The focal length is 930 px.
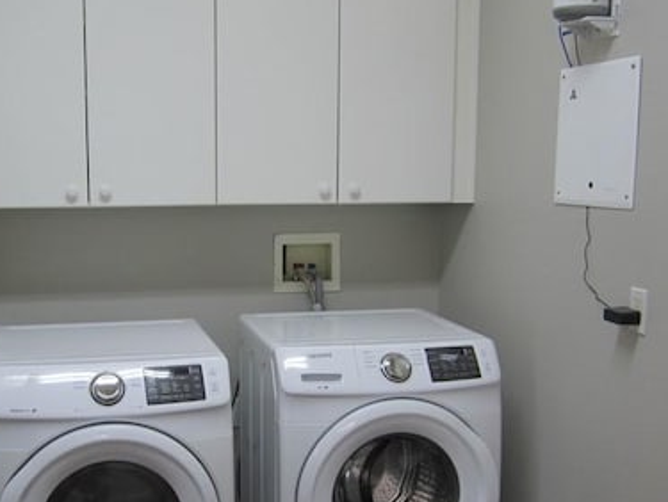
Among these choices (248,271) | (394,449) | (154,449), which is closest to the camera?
(154,449)

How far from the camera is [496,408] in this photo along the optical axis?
101 inches

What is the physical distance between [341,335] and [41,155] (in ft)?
3.31

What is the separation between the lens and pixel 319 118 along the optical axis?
114 inches

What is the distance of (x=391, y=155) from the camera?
2977mm

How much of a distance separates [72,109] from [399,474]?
55.7 inches

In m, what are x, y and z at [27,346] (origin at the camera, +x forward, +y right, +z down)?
(2.49, -0.84, 0.26)

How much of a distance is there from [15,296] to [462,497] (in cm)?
155

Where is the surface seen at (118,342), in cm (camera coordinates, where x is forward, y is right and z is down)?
(255, -60, 26)

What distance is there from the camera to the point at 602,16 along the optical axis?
2.33m

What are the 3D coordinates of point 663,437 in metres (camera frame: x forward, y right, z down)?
(2.17, 0.75, 0.43)

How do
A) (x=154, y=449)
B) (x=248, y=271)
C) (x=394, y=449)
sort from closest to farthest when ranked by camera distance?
1. (x=154, y=449)
2. (x=394, y=449)
3. (x=248, y=271)

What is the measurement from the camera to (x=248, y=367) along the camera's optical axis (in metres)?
2.82

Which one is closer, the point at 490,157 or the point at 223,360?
the point at 223,360

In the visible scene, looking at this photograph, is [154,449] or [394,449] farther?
[394,449]

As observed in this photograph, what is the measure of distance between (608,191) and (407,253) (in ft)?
3.58

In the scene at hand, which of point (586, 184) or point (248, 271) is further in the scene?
point (248, 271)

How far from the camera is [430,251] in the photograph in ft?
11.1

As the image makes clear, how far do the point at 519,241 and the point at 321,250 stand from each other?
0.75 m

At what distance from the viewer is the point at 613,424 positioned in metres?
2.35

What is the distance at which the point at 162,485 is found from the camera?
2354mm

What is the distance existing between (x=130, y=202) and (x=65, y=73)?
1.34 feet

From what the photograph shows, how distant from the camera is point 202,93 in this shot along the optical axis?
9.12ft
